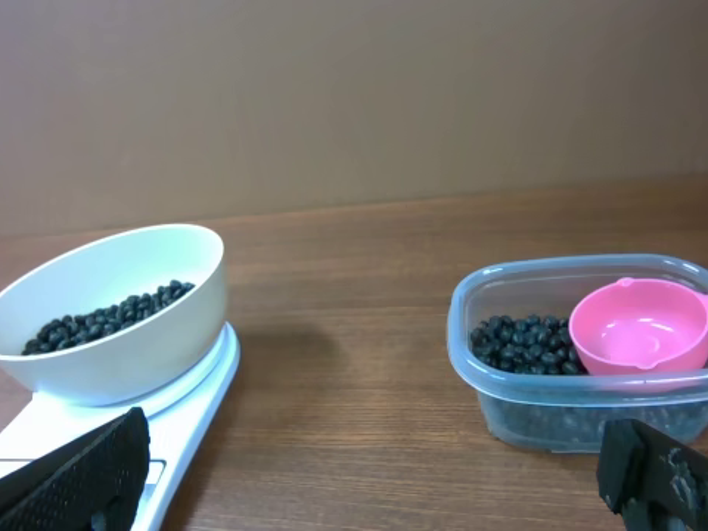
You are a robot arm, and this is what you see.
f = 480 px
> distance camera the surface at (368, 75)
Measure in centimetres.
The camera is 55.9 cm from the surface at (368, 75).
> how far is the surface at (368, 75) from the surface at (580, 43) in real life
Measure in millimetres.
Roughly 236 mm.
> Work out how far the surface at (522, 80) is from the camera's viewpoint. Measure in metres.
0.529 m from the camera.
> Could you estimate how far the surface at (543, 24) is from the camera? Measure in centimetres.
Depth: 49.6 cm.
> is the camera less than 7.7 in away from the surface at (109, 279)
No.
